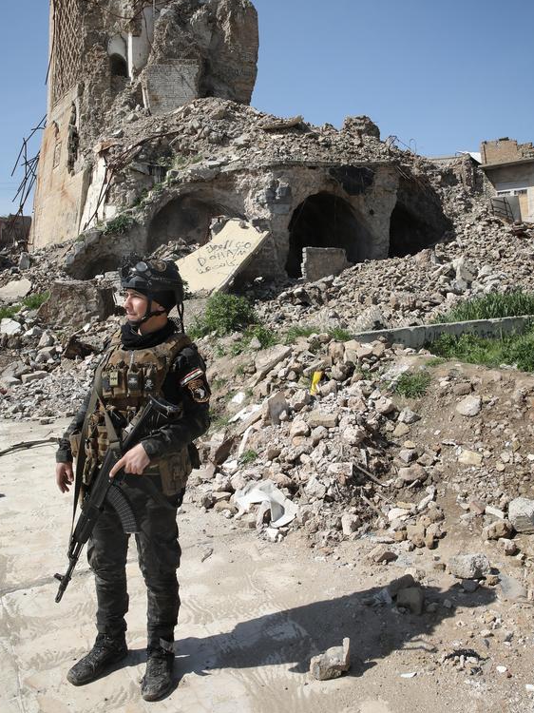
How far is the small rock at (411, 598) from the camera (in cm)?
292.2
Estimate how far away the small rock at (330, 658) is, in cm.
248.0
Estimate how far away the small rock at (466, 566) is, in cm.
315.6
